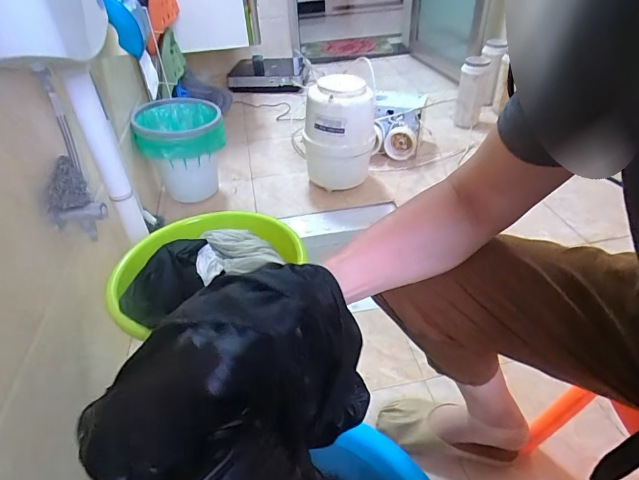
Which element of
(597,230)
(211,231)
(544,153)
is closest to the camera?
(544,153)

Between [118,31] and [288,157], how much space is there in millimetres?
779

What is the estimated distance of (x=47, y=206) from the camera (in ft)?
2.214

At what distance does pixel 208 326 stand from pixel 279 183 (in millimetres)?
1185

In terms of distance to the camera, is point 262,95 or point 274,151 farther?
point 262,95

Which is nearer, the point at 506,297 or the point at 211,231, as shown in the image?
the point at 506,297

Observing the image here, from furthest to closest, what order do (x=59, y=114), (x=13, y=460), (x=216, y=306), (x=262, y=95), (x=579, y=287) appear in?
(x=262, y=95), (x=59, y=114), (x=13, y=460), (x=579, y=287), (x=216, y=306)

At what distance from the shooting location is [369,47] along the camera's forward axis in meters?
2.608

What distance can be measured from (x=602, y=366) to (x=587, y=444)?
0.384 metres

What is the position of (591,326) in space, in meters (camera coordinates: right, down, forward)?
(0.293, 0.093, 0.433)

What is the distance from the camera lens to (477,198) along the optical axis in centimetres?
39.5

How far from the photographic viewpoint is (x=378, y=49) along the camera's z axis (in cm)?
254.9

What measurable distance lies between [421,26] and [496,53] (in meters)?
0.948

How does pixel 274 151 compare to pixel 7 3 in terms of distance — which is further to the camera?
pixel 274 151

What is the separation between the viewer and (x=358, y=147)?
1243 millimetres

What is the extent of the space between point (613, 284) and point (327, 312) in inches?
13.03

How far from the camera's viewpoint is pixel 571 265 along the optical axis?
44.3cm

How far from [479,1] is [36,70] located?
5.921 feet

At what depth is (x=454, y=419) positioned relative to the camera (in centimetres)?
68.6

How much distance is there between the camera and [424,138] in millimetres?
1572

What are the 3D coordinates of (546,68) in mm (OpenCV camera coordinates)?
(175, -132, 310)

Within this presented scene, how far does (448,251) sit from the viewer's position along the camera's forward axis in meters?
0.403

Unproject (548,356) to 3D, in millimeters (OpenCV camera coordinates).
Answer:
(254, 129, 445)
